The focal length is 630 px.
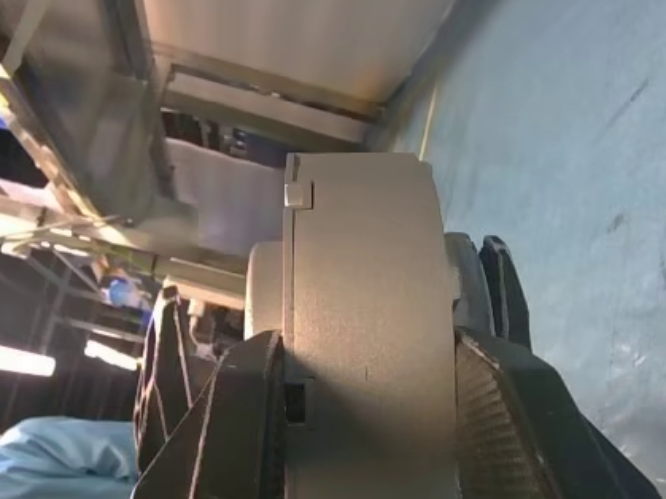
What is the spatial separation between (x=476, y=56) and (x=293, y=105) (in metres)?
0.463

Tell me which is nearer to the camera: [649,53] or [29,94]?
[649,53]

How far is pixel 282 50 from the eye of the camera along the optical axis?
3.041 feet

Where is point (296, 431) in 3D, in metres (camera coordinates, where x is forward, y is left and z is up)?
(0.090, 0.005, -0.027)

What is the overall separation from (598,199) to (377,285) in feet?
0.872

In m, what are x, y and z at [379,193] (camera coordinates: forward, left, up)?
(0.109, -0.008, 0.010)

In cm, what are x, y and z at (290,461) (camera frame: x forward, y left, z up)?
(9.0, 0.6, -3.1)

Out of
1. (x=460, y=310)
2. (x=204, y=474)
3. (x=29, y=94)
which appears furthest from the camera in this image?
(x=29, y=94)

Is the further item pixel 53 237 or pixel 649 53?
pixel 53 237

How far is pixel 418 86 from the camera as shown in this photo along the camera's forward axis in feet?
2.764

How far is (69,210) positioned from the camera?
857mm

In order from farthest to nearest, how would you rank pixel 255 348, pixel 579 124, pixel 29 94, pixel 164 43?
pixel 164 43 > pixel 29 94 > pixel 579 124 > pixel 255 348

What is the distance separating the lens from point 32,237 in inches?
33.97

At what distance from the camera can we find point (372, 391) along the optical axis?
0.299 feet

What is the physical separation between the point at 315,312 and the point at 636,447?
0.684ft

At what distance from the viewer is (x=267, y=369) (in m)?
0.078

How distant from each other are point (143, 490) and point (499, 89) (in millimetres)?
512

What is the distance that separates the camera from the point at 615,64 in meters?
0.351

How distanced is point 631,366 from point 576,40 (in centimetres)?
23.4

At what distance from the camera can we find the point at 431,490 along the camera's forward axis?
0.092 m

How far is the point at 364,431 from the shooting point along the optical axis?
0.091 meters

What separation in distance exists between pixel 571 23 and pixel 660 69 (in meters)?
0.130

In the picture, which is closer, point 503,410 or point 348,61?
point 503,410
